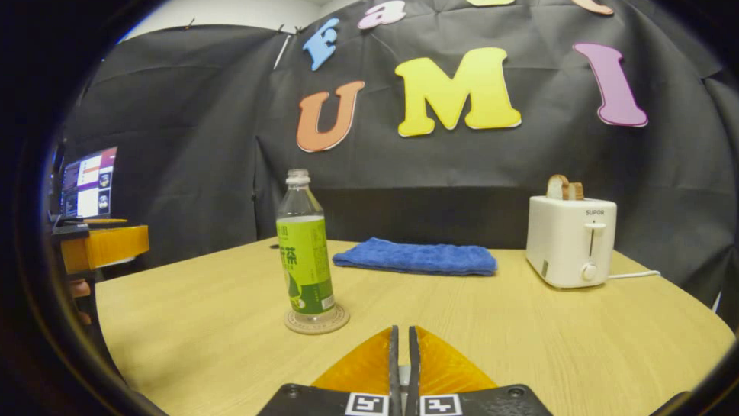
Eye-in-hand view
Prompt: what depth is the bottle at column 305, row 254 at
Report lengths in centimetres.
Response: 25.1cm

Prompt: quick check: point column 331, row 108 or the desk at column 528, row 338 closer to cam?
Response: the desk at column 528, row 338

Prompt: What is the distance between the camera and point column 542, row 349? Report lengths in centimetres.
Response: 15.9cm

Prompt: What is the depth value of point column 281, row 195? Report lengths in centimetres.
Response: 96.8cm

